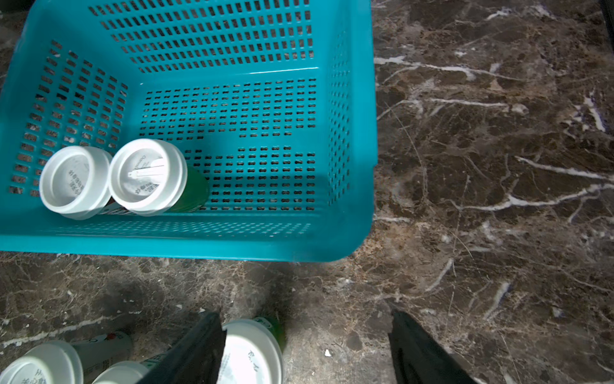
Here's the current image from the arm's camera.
Would a gripper nudging the yogurt cup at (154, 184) straight to the image's vertical midline push it left or right?

Right.

From the camera's view, which way should the gripper move to reach the yogurt cup: right or left?

Left.

